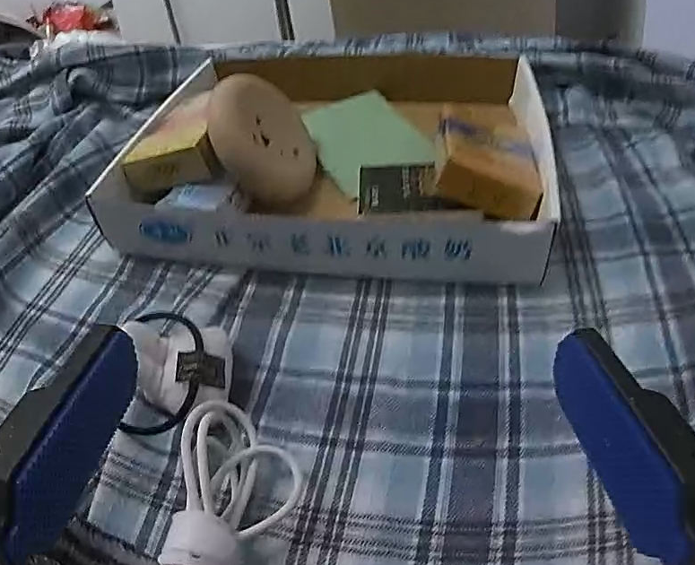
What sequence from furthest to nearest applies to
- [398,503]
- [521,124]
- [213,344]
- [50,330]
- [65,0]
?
1. [65,0]
2. [521,124]
3. [50,330]
4. [213,344]
5. [398,503]

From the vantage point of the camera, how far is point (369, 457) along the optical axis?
8.05 inches

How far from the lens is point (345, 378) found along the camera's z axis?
23.2cm

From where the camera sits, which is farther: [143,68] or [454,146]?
[143,68]

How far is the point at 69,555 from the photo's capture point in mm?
163

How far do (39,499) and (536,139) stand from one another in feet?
0.95

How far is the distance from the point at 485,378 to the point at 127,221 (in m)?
0.19

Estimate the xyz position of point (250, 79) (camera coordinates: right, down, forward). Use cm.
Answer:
(-5.8, -11.9, 30.7)

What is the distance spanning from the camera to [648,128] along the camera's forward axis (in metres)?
0.33

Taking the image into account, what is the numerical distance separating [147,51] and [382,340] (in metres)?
0.34

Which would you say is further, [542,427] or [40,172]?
[40,172]

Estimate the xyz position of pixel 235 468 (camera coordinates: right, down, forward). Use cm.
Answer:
(-4.3, 7.4, 20.5)

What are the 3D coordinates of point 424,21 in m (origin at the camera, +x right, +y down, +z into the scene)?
(0.178, -0.582, 1.134)

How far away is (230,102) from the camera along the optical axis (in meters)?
0.28

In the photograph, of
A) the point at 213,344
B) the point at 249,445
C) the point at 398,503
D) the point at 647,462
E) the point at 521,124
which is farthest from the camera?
the point at 521,124

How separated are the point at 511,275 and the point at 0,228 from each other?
1.062 feet

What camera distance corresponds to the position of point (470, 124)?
0.970 ft

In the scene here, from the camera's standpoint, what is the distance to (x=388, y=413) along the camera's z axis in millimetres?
218

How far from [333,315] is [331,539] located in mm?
108

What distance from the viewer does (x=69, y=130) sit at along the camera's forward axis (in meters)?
0.39

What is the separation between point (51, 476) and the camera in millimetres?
75

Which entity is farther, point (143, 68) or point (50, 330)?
point (143, 68)

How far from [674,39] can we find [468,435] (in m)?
1.34
